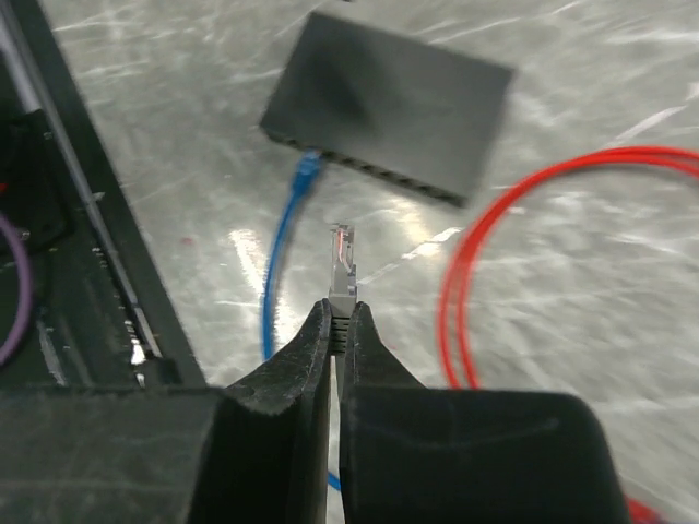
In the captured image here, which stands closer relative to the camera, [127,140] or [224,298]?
[224,298]

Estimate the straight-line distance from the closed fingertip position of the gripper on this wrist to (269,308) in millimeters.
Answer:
168

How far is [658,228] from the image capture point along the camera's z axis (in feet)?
0.96

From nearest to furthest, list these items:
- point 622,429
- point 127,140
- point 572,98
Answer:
point 622,429, point 572,98, point 127,140

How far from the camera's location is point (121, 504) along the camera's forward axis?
1.15 inches

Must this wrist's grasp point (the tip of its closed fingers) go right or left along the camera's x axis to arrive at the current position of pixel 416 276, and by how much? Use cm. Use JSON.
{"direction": "right", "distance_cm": 4.7}

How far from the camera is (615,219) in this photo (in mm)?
296

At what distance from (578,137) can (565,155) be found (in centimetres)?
1.7

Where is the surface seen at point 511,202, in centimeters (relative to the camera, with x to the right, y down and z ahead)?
(10.8, -4.0, 30.1)

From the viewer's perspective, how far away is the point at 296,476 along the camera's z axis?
0.06m

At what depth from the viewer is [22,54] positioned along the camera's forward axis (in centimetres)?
37.7

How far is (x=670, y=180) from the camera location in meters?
0.30

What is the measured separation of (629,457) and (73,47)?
0.53m

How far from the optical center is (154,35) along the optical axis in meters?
0.36

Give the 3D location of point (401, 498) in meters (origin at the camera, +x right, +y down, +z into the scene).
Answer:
(0.003, 0.016, 0.029)

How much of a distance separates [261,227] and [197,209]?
2.17 inches

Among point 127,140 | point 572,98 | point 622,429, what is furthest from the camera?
point 127,140

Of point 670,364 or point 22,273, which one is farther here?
point 22,273

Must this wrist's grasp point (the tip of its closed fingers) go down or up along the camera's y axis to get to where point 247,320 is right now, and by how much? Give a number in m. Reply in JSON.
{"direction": "down", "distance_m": 0.026}

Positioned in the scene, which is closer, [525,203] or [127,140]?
[525,203]

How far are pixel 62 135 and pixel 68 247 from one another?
9.9cm

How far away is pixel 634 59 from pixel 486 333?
23.0 cm

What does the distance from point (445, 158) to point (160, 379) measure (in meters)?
0.26

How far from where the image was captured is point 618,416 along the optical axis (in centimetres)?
27.6

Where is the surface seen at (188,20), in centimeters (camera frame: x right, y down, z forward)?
(-14.4, -20.4, 36.2)

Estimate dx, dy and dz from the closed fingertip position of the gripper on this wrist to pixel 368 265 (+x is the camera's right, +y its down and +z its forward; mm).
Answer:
(13, -14, 161)

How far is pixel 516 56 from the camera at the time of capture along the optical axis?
32.3 cm
